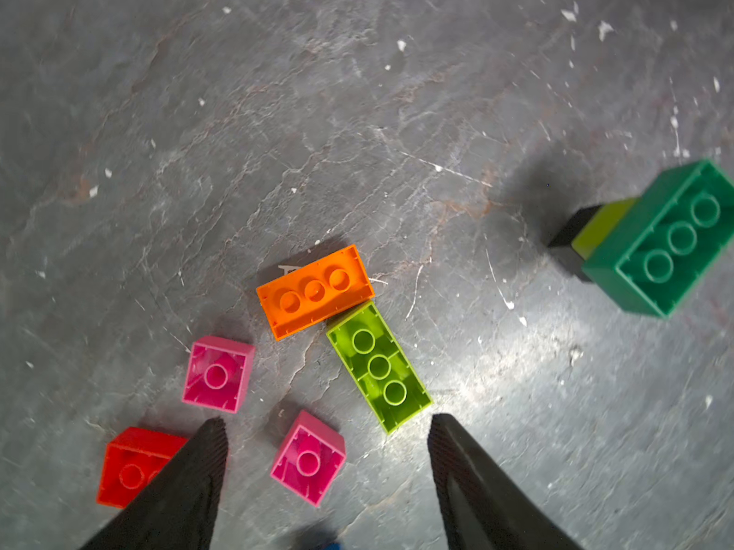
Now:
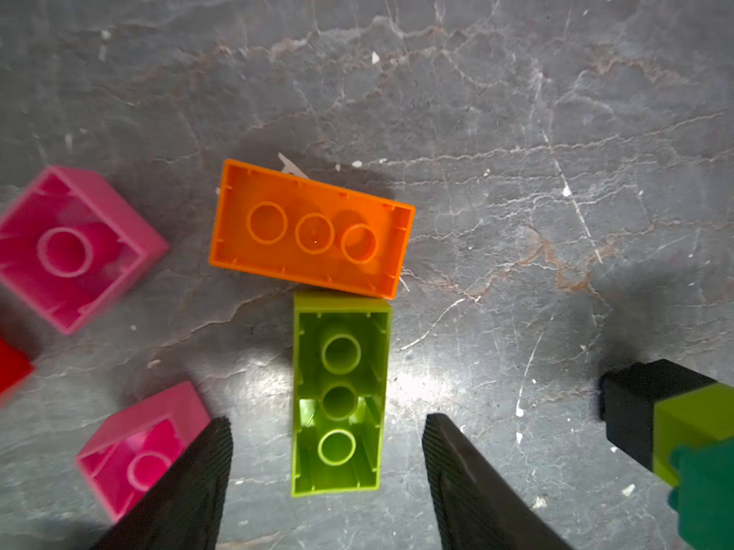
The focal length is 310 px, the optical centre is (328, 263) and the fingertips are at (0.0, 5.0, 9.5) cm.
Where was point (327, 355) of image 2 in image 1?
[356, 346]
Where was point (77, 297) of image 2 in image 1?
[231, 394]
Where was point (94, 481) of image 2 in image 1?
[285, 483]
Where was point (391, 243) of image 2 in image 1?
[356, 268]
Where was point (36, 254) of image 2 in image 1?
[206, 384]
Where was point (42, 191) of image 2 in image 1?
[194, 355]
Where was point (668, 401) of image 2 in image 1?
[578, 237]
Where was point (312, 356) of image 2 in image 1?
[350, 352]
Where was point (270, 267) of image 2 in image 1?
[305, 323]
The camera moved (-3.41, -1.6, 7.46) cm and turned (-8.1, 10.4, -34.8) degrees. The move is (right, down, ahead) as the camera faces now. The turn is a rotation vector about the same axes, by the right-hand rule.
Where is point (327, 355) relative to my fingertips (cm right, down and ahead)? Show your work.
In image 1: (356, 346)
Lens distortion: small
Without the rotation = (356, 346) rotated by (8.1, -10.4, 34.8) degrees = (264, 288)
Disparity in y = 288 - 355 = -67 px
Pixels from centre = 288 - 263 = 25 px
Depth = (focal length * move down - pixels from centre * move ahead) / disparity = (310 * (-1.6) - 25 * 7.46) / (-67) = (-496 - 186.5) / (-67) = -682.5 / (-67) = 10.2 cm
Right of the camera ~ 0.0 cm
Down from the camera ~ 2.8 cm
From the fingertips = (right, down, depth) - fingertips = (0.0, 2.8, 10.2) - (0.0, 5.0, 9.5) = (0.0, -2.2, 0.7) cm
Would closing now pinch that exact spot? no
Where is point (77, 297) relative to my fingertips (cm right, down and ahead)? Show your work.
In image 1: (231, 394)
Lens distortion: small, but non-square pixels can throw off triangulation
Estimated depth ~ 9.4 cm
Right of the camera = (x - centre x) * depth / focal length = (77 - 328) * 9.4 / 310 = -7.6 cm
Down from the camera = (y - centre y) * depth / focal length = (297 - 263) * 9.4 / 310 = 1.0 cm
From the fingertips = (right, down, depth) - fingertips = (-7.6, 1.0, 9.4) - (0.0, 5.0, 9.5) = (-7.6, -4.0, -0.1) cm
Would closing now pinch that exact spot? no
